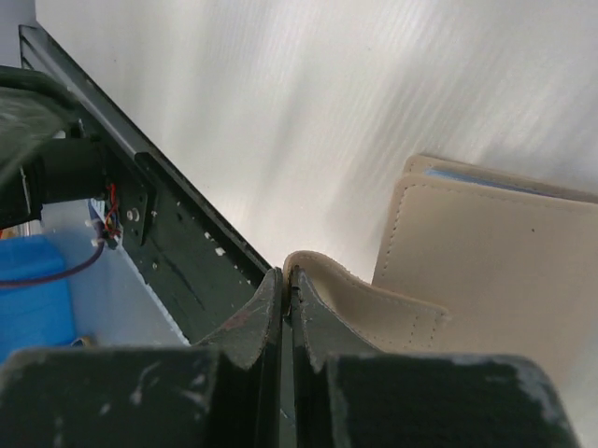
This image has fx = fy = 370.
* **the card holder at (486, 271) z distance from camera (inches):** 5.2
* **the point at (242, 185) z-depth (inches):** 9.8
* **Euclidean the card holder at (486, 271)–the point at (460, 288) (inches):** 0.4
